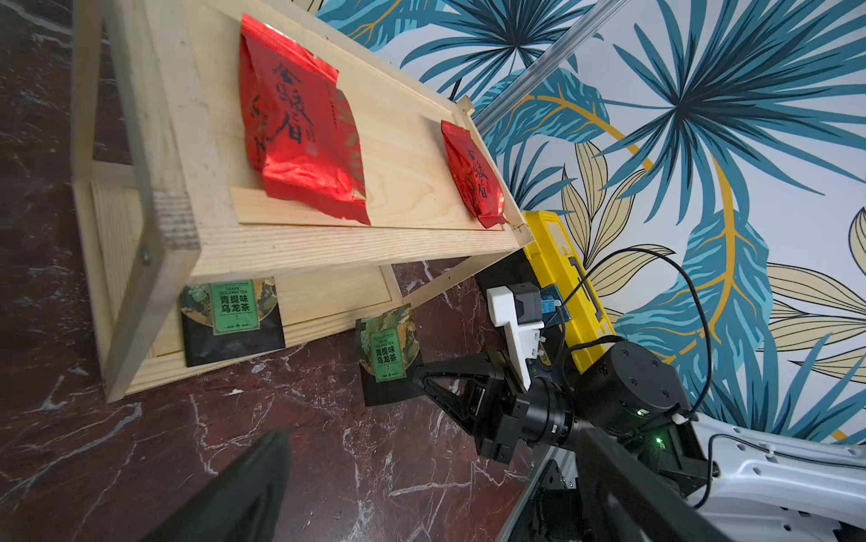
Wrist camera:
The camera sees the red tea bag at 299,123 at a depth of 143 mm.
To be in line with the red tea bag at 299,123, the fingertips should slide 63 mm to the left.
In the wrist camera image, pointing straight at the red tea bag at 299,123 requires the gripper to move up.
